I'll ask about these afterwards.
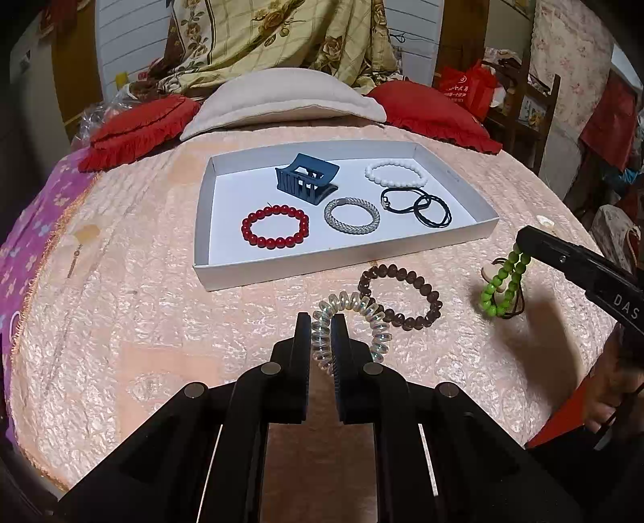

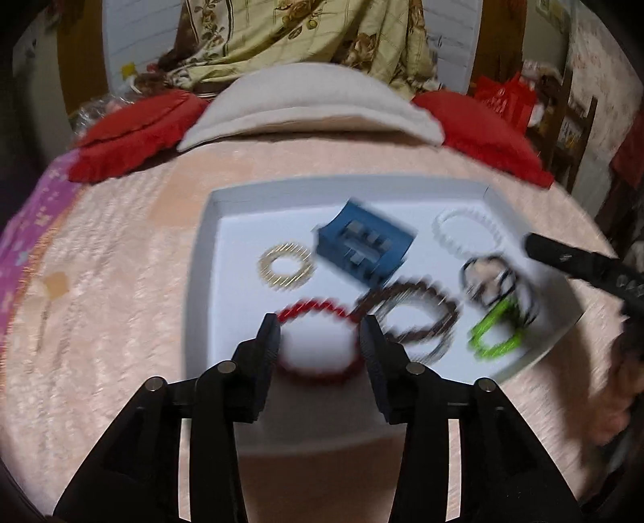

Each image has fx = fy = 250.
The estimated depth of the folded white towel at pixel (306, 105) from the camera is 32.1 cm.
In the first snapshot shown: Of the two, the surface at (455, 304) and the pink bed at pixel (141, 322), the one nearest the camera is the pink bed at pixel (141, 322).
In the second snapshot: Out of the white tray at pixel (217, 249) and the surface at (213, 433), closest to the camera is the surface at (213, 433).
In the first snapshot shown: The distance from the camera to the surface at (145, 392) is 13.5 cm.
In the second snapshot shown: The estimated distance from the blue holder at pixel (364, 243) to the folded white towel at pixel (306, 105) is 27.0 cm.
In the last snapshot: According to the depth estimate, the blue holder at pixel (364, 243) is 18.1 cm from the camera.
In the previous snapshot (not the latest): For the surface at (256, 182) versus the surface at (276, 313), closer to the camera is the surface at (276, 313).
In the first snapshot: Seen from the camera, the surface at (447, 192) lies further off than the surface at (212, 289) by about 12.3 cm.
